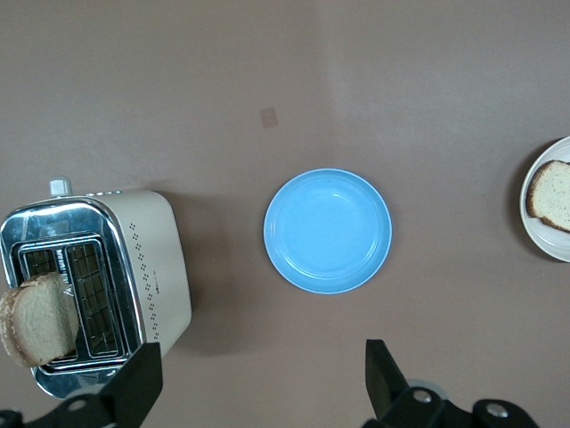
The distance from the fingertips to the toaster is 12 inches.
To touch the blue plate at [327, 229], the robot must shift its gripper 3 inches to the right, 0 inches up and 15 inches forward.
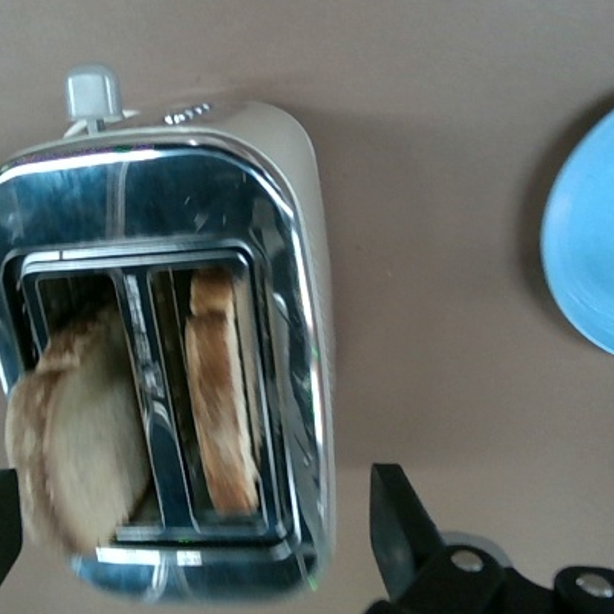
The distance from the fingertips to the toaster is 5 inches.
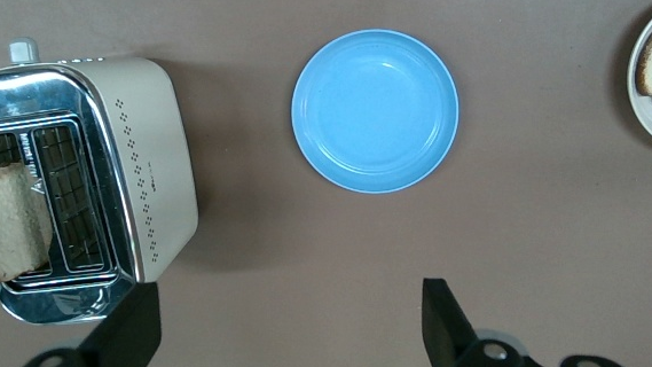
The distance from the fingertips to the blue plate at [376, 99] is 16 inches.
